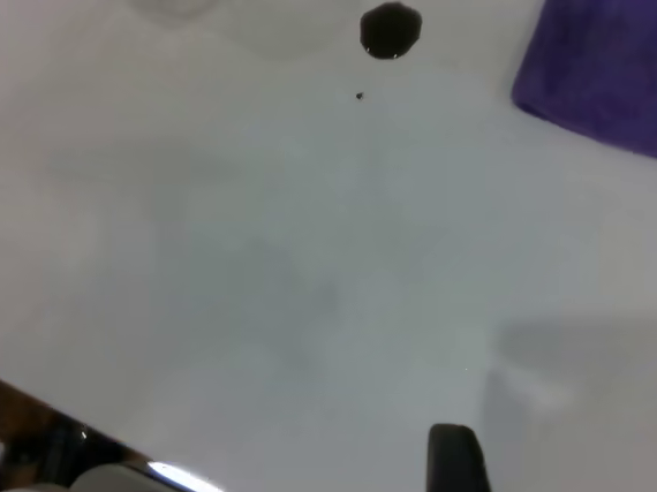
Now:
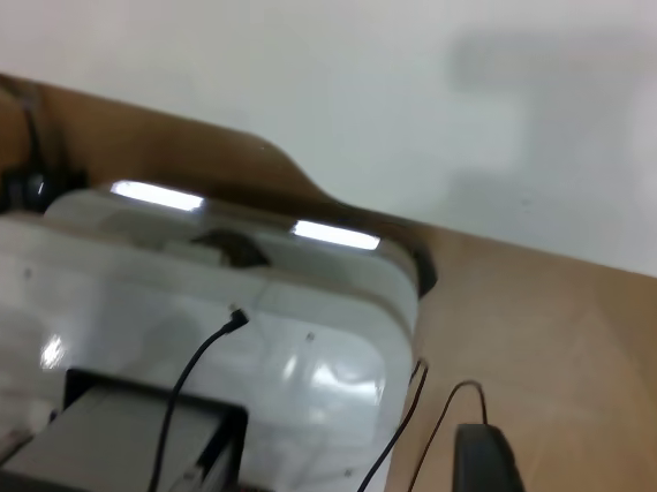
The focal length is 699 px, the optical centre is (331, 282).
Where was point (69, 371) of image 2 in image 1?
out of view
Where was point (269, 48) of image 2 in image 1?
[327, 448]
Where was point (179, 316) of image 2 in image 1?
out of view
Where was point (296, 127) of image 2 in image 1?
out of view
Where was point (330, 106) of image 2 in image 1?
out of view
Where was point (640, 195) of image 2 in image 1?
out of view
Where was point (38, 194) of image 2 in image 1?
[76, 443]
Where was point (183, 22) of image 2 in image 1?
[255, 408]
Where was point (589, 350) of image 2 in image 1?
out of view
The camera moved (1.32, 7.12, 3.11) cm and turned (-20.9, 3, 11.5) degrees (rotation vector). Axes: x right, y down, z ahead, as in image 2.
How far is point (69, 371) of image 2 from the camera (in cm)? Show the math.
Match in image 1: out of view, so can't triangulate
Depth: about 72.7 cm
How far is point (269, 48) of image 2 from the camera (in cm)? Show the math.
Match in image 1: (327, 448)
Lens distortion: small
Without the rotation = (327, 448) rotated by (20.9, -3, -11.5) degrees = (298, 192)
Shift in y = 192 - 48 = 144 px
Pixels from centre = 192 - 282 = -90 px
Depth = (focal length * move down - pixels from centre * move ahead) / shift = (699 * 7.12 - (-90) * 3.11) / 144 = (4976.88 - (-279.9)) / 144 = 5256.78 / 144 = 36.5 cm
